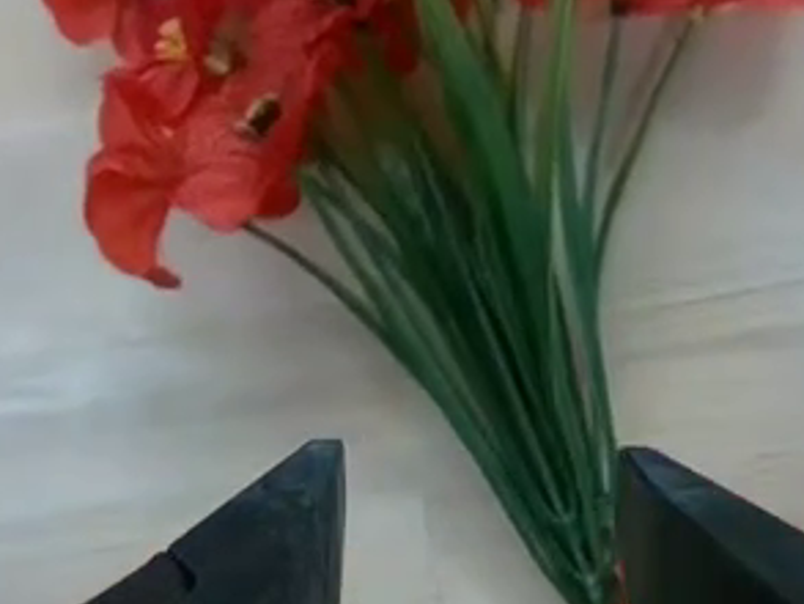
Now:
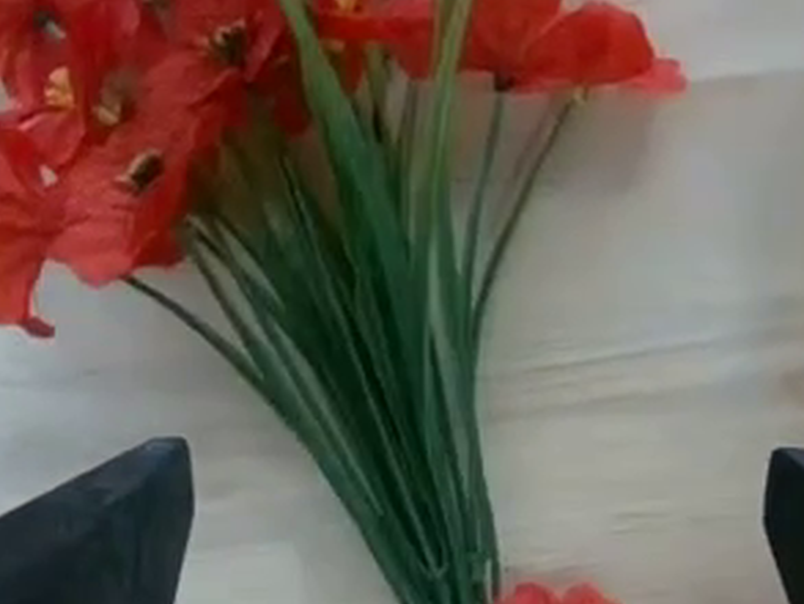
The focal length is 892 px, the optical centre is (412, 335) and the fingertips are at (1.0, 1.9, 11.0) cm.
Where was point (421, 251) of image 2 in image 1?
[542, 191]
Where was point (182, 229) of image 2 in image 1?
[300, 178]
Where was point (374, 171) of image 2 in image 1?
[493, 111]
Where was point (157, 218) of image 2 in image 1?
[277, 164]
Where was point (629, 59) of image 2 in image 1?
out of view
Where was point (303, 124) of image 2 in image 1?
[415, 62]
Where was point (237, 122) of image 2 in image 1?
[347, 63]
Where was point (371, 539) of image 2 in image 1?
[499, 488]
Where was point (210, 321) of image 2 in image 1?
[331, 270]
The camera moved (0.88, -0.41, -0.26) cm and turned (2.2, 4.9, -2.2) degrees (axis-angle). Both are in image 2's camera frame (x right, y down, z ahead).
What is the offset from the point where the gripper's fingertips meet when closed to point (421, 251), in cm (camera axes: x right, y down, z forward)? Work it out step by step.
In image 1: (542, 191)
Lens distortion: small
With the camera's turn undone = (542, 191) rotated by (-2.2, -4.9, 2.2) degrees = (469, 231)
Shift in x = 469 - 421 = 48 px
Pixels from centre = 469 - 412 = 57 px
Depth = (focal length * move right - pixels from centre * move ahead) / shift = (892 * 0.88 - 57 * (-0.26)) / 48 = (784.96 - (-14.82)) / 48 = 799.78 / 48 = 16.7 cm
Right of the camera = (x - centre x) * depth / focal length = (421 - 412) * 16.7 / 892 = 0.2 cm
Down from the camera = (y - centre y) * depth / focal length = (251 - 335) * 16.7 / 892 = -1.6 cm
Offset = (right, down, depth) - fingertips = (0.2, -1.6, 16.7) - (1.0, 1.9, 11.0) = (-0.8, -3.5, 5.7) cm
If I closed now, would that point be between the fingertips? no
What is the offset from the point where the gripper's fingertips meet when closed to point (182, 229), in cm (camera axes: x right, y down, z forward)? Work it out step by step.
In image 1: (300, 178)
Lens distortion: small
With the camera's turn undone = (300, 178) rotated by (-2.2, -4.9, 2.2) degrees = (228, 205)
Shift in x = 228 - 182 = 46 px
Pixels from centre = 228 - 412 = -184 px
Depth = (focal length * move right - pixels from centre * move ahead) / shift = (892 * 0.88 - (-184) * (-0.26)) / 46 = (784.96 - 47.84) / 46 = 737.12 / 46 = 16.0 cm
Right of the camera = (x - centre x) * depth / focal length = (182 - 412) * 16.0 / 892 = -4.1 cm
Down from the camera = (y - centre y) * depth / focal length = (229 - 335) * 16.0 / 892 = -1.9 cm
Offset = (right, down, depth) - fingertips = (-4.1, -1.9, 16.0) - (1.0, 1.9, 11.0) = (-5.1, -3.8, 5.0) cm
If I closed now, would that point be between the fingertips? no
